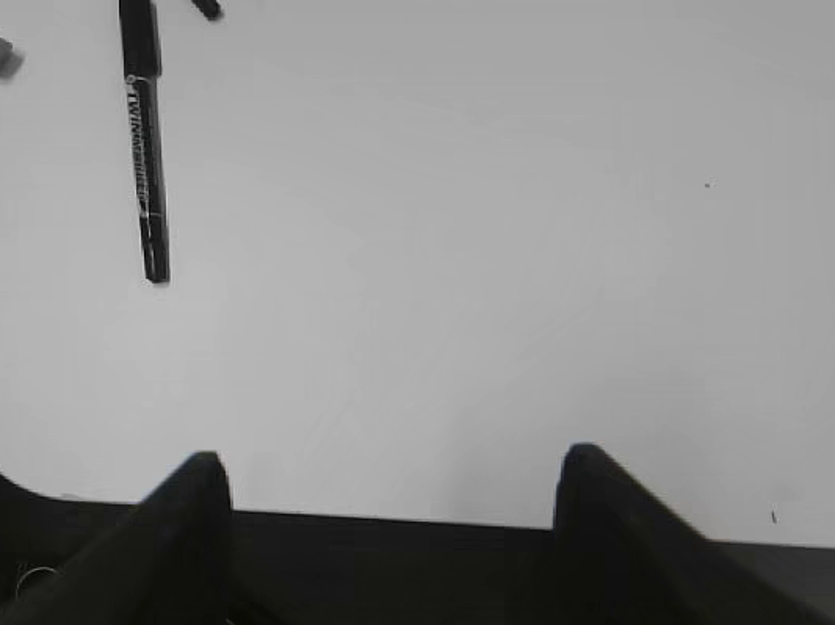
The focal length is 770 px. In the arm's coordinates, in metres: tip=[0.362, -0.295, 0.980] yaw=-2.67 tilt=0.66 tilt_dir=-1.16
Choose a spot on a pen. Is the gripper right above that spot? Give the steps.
Pen: pixel (141, 61)
Spot straight below the gripper: (368, 518)
Offset right in the picture ≈ -0.101 m
Offset up in the picture ≈ 0.200 m
Picture right, in the arm's axes = (cos(yaw), sin(yaw)) = (cos(-2.67), sin(-2.67)) = (-0.891, -0.454)
Picture up, in the arm's axes = (-sin(yaw), cos(yaw)) = (0.454, -0.891)
Move = offset right * picture right + offset up * picture up = -0.101 * (-0.891, -0.454) + 0.200 * (0.454, -0.891) = (0.181, -0.132) m
Target = tip + move = (0.362, -0.295) + (0.181, -0.132) = (0.543, -0.427) m
Length of the move = sqrt(0.181^2 + (-0.132)^2) = 0.224 m
Lined up (within 0.02 m)? 0.224 >= 0.02, so no
